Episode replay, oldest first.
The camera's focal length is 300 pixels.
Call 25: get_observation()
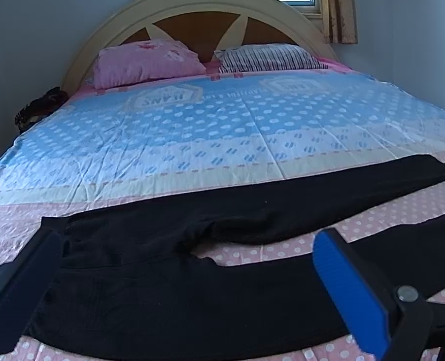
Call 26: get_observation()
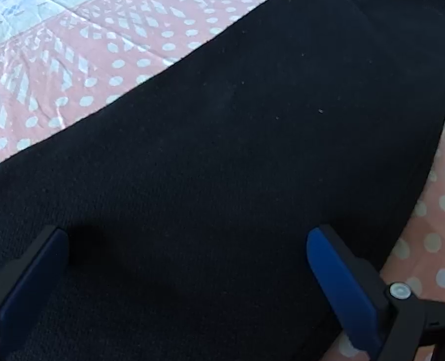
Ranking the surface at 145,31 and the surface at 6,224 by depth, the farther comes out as the surface at 145,31.
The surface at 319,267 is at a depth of 0.1 m.
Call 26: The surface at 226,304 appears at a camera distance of 0.1 m.
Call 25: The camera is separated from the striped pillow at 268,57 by 1.6 m.
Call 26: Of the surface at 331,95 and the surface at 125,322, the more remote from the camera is the surface at 331,95.
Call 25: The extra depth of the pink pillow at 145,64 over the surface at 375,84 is 0.2 m.
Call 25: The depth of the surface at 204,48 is 1.8 m.
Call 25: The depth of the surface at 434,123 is 0.8 m.
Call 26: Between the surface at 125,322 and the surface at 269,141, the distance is 0.1 m.
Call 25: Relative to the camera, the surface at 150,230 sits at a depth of 0.5 m.
